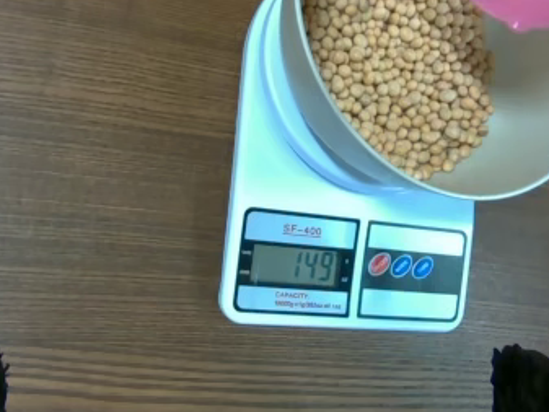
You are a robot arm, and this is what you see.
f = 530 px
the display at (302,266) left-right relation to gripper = right
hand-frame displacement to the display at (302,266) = 2.1 centimetres right; 9.4 centimetres down; 16.9 centimetres forward
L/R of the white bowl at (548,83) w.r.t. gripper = right
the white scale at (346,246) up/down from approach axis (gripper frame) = 8.9 centimetres down
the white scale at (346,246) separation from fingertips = 20.6 centimetres
